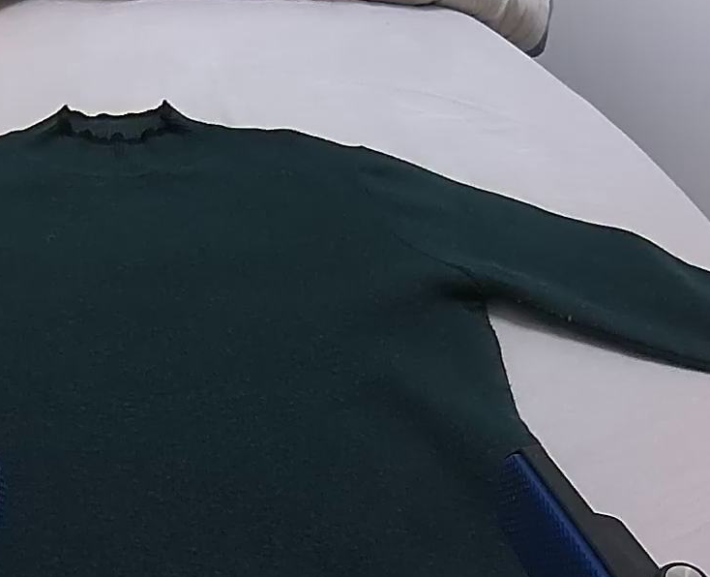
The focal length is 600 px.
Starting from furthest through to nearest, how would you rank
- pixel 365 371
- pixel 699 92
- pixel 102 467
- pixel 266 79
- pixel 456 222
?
1. pixel 699 92
2. pixel 266 79
3. pixel 456 222
4. pixel 365 371
5. pixel 102 467

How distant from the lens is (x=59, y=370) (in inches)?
11.17

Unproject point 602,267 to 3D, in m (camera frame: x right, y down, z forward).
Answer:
(0.208, -0.018, 0.471)

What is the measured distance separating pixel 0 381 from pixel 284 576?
176 millimetres

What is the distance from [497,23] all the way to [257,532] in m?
0.971

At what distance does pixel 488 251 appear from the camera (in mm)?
453

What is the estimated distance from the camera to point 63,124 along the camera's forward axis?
1.510ft

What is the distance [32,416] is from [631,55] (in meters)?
1.568

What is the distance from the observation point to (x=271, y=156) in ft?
1.521

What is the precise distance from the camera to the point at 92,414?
271 millimetres

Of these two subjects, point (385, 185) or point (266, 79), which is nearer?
point (385, 185)

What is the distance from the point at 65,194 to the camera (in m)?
0.388

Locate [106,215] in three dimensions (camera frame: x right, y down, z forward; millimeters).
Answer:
(-167, -51, 379)

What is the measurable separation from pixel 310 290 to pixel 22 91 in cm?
40.6

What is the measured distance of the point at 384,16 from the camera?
83.3cm

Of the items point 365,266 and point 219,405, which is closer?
point 219,405

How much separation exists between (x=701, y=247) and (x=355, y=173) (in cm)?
39.3

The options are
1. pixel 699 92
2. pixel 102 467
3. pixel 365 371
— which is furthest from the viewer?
pixel 699 92

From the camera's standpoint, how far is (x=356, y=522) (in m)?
0.272

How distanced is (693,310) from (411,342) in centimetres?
27.3

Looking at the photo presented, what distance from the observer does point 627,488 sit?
0.328m

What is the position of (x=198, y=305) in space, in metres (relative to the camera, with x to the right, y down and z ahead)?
(-0.090, 0.010, 0.338)

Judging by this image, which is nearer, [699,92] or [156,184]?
[156,184]
